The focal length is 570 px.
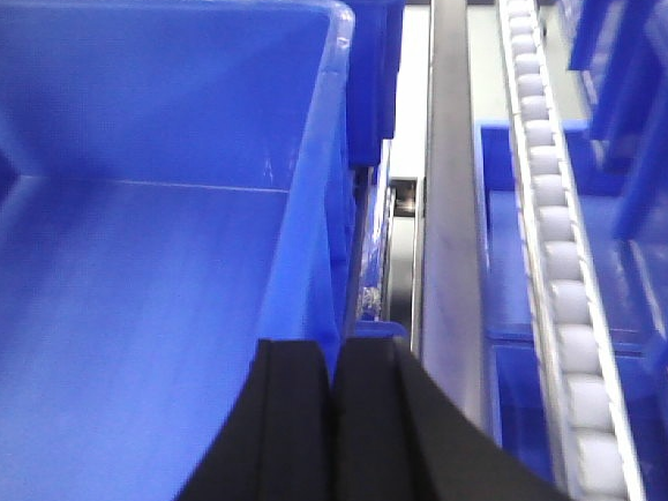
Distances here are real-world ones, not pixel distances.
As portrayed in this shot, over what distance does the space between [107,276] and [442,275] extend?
0.24 metres

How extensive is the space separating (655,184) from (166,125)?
1.143 feet

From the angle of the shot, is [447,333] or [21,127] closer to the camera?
[447,333]

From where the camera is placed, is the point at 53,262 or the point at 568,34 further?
the point at 568,34

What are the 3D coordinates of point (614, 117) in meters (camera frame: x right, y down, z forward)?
(0.233, -0.111, 0.477)

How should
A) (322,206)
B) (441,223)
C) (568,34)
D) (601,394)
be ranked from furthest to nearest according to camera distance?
(568,34), (441,223), (601,394), (322,206)

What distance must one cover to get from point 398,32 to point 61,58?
0.768 ft

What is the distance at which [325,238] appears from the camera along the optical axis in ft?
0.88

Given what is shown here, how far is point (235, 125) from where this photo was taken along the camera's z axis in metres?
0.41

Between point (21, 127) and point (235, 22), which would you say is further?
point (21, 127)

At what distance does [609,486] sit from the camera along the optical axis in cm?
30.5

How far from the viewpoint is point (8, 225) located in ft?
1.50

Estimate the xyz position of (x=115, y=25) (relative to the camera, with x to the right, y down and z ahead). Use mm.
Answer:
(-142, -146, 366)

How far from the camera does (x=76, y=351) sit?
37.7 cm

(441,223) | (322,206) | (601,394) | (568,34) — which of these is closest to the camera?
(322,206)

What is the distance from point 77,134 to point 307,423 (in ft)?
1.39

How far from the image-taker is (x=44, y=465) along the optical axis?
1.073ft

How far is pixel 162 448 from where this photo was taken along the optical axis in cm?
32.8

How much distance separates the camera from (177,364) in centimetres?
36.4

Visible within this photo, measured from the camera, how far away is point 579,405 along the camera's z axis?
33.4 cm

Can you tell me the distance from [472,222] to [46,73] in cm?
32.7

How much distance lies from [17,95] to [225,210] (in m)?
0.17

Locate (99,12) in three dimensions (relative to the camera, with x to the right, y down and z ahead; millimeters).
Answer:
(-150, -154, 362)
